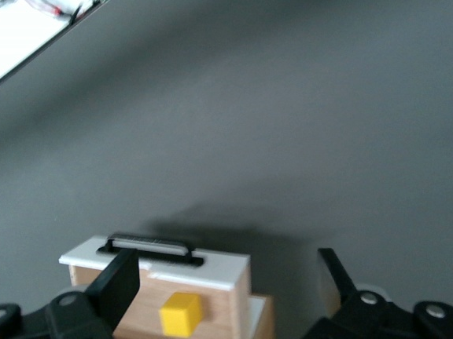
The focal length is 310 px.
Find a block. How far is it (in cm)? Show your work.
Position in the image: (182, 312)
Endpoints: (159, 314), (202, 314)
Size in the image = 202 - 159 = 43 px
Real size ≈ 7.7 cm
Depth = focal length × real size / size in the image = 310 × 7.7 / 43 = 55.5 cm
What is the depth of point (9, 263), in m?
0.822
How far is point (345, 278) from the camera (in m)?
0.120
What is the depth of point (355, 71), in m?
0.473
